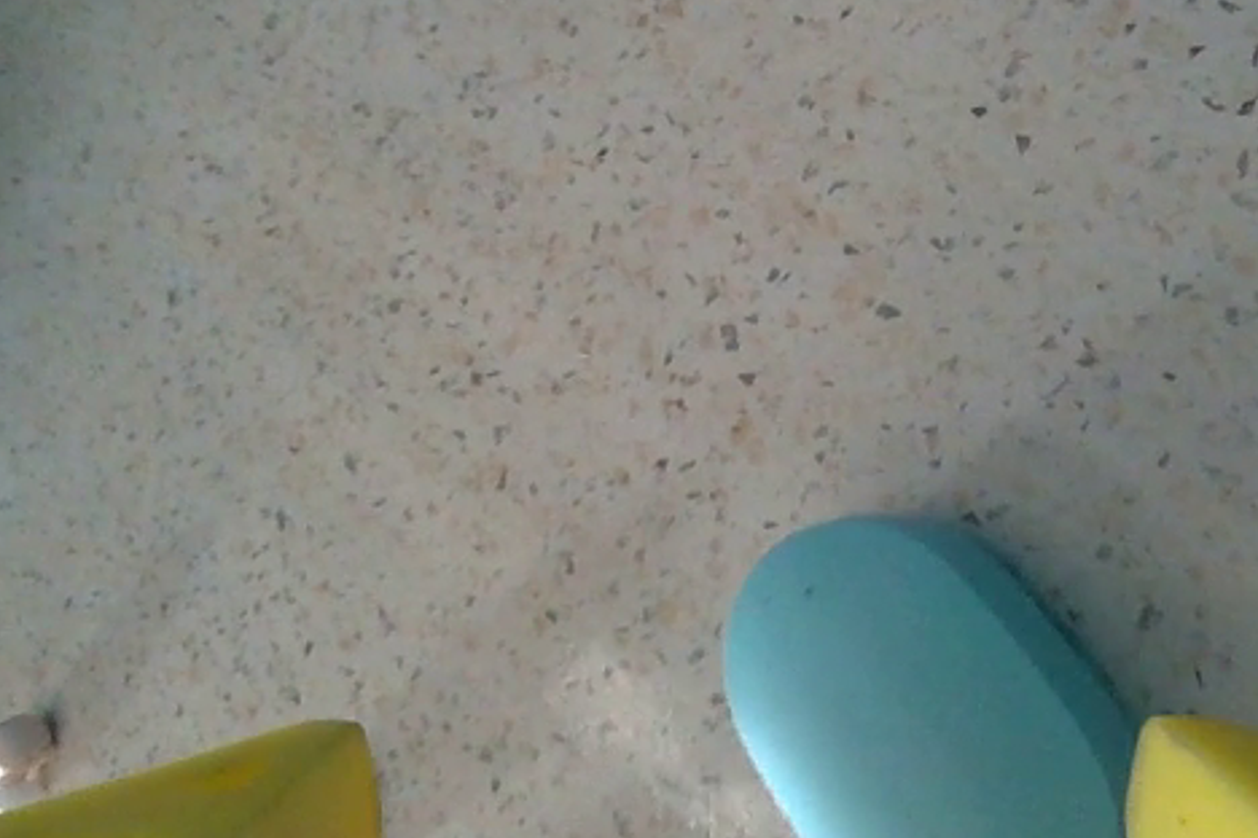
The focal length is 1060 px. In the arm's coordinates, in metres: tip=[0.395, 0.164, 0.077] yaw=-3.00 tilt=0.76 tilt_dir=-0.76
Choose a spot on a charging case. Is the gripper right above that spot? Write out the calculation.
Charging case: pixel (926, 742)
Spot straight below the gripper: (919, 696)
Gap right in the picture ≈ 0.001 m
Gap up in the picture ≈ -0.006 m
Picture right, in the arm's axes = (cos(yaw), sin(yaw)) = (cos(-3.00), sin(-3.00)) = (-0.990, -0.141)
Picture up, in the arm's axes = (-sin(yaw), cos(yaw)) = (0.141, -0.990)
Move = gap right × picture right + gap up × picture up = 0.001 × (-0.990, -0.141) + (-0.006) × (0.141, -0.990) = (-0.002, 0.006) m
Goal = tip + move = (0.395, 0.164) + (-0.002, 0.006) = (0.393, 0.170) m
Distance to move = √((-0.002)² + 0.006²) = 0.006 m
Lined up (within 0.02 m)? 0.006 < 0.02, so yes
